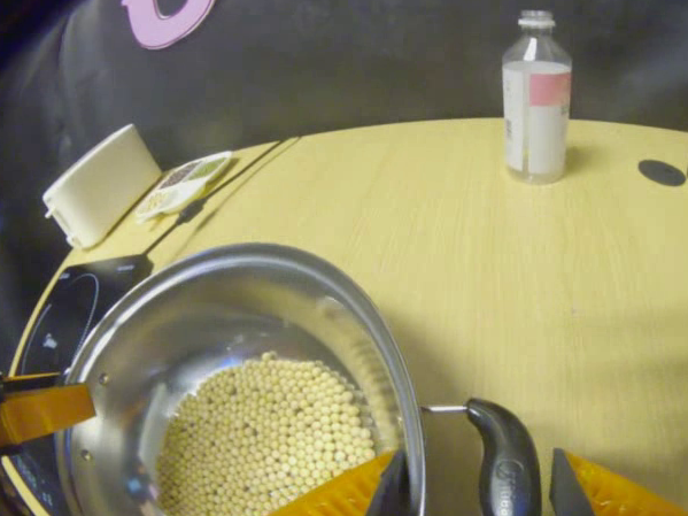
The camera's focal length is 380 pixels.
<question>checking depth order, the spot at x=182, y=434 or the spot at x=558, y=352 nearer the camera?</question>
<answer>the spot at x=558, y=352</answer>
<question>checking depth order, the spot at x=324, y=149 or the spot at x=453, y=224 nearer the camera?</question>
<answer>the spot at x=453, y=224</answer>
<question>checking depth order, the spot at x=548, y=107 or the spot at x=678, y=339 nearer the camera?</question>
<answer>the spot at x=678, y=339</answer>
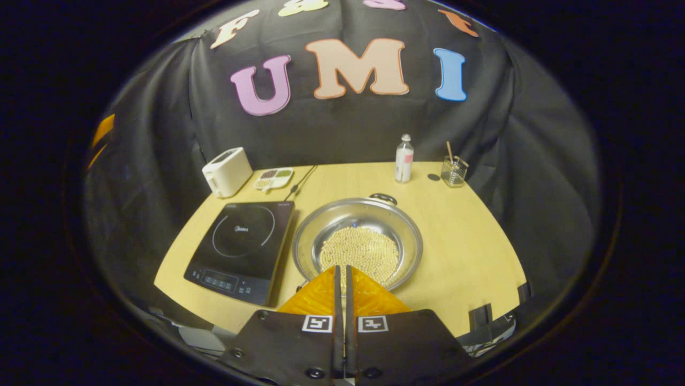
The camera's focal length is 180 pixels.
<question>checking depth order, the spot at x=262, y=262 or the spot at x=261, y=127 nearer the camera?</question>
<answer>the spot at x=262, y=262</answer>
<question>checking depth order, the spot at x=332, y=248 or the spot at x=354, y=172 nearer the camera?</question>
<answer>the spot at x=332, y=248</answer>
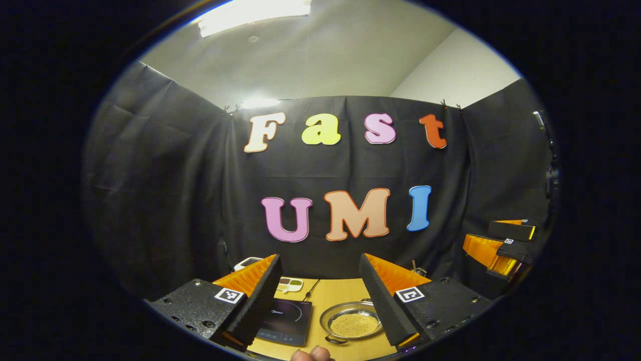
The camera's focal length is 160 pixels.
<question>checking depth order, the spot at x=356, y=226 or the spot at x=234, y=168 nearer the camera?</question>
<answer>the spot at x=356, y=226</answer>
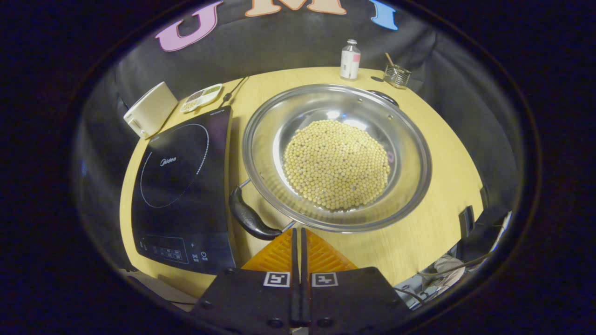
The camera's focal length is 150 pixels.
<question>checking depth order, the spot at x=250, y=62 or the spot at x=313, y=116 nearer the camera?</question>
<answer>the spot at x=313, y=116</answer>
